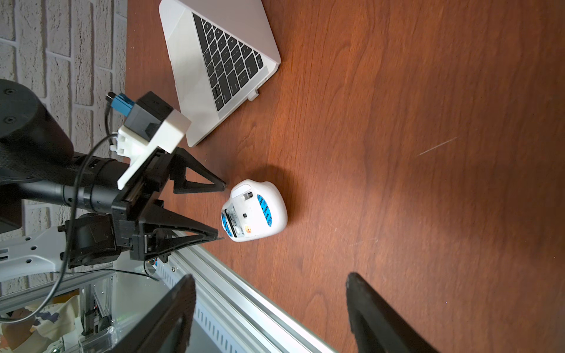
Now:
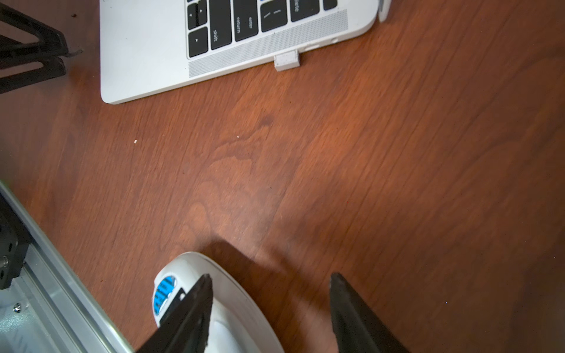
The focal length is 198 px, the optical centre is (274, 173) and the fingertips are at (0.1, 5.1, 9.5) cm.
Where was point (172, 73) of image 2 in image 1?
[213, 121]
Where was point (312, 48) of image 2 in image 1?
[260, 85]
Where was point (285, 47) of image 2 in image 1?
[249, 90]
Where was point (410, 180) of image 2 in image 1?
[312, 122]
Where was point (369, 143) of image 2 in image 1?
[293, 114]
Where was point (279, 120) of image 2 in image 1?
[258, 121]
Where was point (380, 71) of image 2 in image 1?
[289, 82]
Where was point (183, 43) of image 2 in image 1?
[214, 106]
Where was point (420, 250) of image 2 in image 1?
[323, 151]
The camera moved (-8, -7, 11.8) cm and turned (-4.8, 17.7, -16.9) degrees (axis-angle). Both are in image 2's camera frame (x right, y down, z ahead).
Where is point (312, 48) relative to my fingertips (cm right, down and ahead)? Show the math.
In image 1: (260, 85)
Lens distortion: small
Corrected for the turn = (260, 85) rotated by (4.8, -17.7, 16.9) degrees = (226, 49)
Shift in x = 226 - 312 = -86 px
Pixels from centre = 226 - 274 = -48 px
Depth = (focal length × move right - pixels from centre × move ahead) / shift = (198 × (-8) - (-48) × 11.8) / (-86) = (-1584 - (-566.4)) / (-86) = -1017.6 / (-86) = 11.8 cm
Right of the camera ≈ 2.3 cm
Down from the camera ≈ -7.0 cm
Offset = (right, down, depth) - fingertips = (2.3, -7.0, 11.8) - (0.1, 5.1, 9.5) = (2.2, -12.1, 2.3) cm
Between the fingers? no
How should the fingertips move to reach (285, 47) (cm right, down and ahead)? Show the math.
In image 1: (249, 90)
Lens distortion: small
Corrected for the turn = (249, 90) rotated by (4.8, -17.7, 16.9) degrees = (213, 49)
Shift in x = 213 - 285 = -72 px
Pixels from centre = 213 - 274 = -61 px
Depth = (focal length × move right - pixels from centre × move ahead) / shift = (198 × (-8) - (-61) × 11.8) / (-72) = (-1584 - (-719.8)) / (-72) = -864.2 / (-72) = 12.0 cm
Right of the camera ≈ 0.6 cm
Down from the camera ≈ -7.2 cm
Offset = (right, down, depth) - fingertips = (0.6, -7.2, 12.0) - (0.1, 5.1, 9.5) = (0.5, -12.3, 2.5) cm
Between the fingers? no
